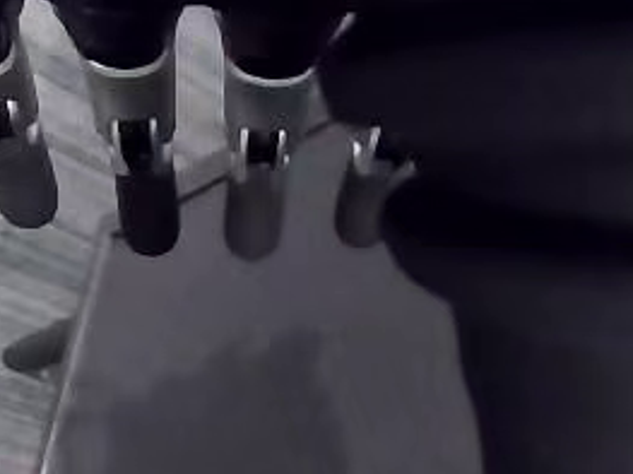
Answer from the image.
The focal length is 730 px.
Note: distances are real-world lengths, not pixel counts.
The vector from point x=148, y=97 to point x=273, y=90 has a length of 28 millimetres.
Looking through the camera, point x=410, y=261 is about 74 millimetres away.
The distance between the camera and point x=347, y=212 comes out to 179 millimetres.
